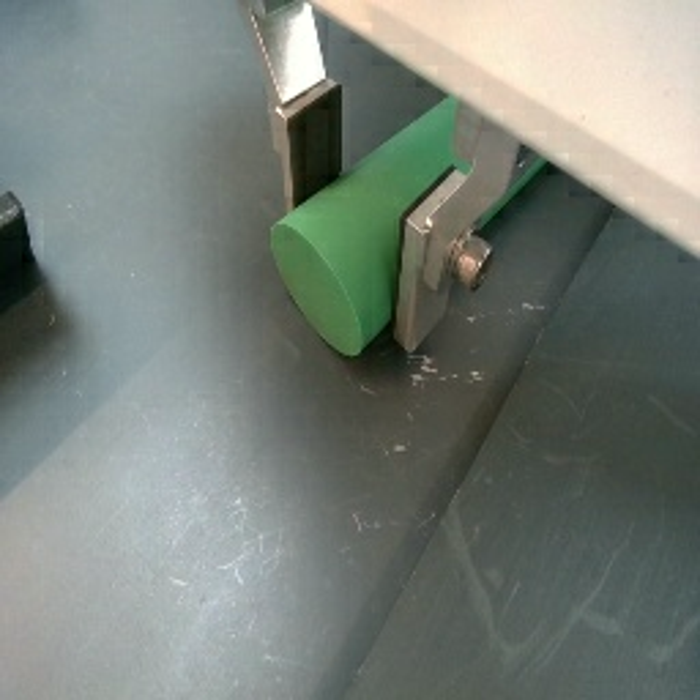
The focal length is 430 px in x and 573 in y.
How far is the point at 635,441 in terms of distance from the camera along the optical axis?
9.9 centimetres

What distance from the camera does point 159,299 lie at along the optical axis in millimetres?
146

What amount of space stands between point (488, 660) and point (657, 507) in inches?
1.67

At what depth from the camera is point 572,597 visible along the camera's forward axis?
84mm

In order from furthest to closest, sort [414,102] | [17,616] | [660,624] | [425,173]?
[414,102] > [425,173] > [17,616] > [660,624]

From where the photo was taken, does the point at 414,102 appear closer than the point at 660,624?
No

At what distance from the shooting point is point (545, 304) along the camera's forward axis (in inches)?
6.36

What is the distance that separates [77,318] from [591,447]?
0.155 m

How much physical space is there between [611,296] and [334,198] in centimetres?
9.2

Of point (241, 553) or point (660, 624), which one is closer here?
point (660, 624)

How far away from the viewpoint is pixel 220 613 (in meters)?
0.109

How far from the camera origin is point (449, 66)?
0.074 meters

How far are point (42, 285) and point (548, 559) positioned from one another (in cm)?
16.4

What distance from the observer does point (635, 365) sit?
11.4 cm

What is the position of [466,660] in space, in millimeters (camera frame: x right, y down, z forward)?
(25, 48, 86)

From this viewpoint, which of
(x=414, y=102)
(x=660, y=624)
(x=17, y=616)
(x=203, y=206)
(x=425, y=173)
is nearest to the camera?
(x=660, y=624)

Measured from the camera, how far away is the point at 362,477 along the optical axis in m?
0.127

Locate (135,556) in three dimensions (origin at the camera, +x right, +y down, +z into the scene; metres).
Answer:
(-0.055, 0.041, 0.112)

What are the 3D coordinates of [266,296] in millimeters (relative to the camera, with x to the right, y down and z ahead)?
(-27, -14, 151)

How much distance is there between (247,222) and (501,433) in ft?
0.353

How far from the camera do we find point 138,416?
0.128 m

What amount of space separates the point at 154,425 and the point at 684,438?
0.448 ft

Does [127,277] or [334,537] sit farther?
[127,277]
